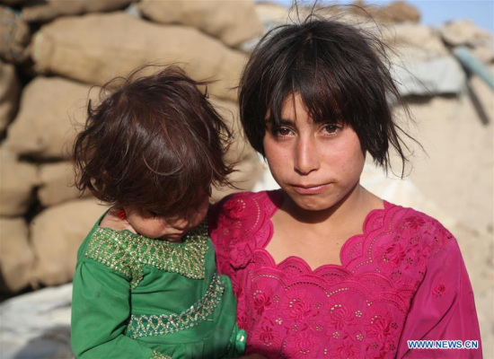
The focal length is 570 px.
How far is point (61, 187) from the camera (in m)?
3.471
